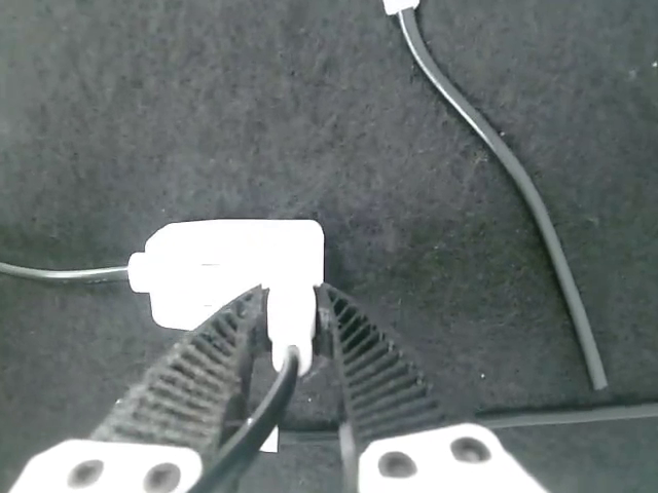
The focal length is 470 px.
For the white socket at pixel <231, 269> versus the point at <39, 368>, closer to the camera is the white socket at pixel <231, 269>.
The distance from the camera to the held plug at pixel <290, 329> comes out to 0.115 m.
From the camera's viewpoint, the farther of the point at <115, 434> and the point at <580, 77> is the point at <580, 77>.
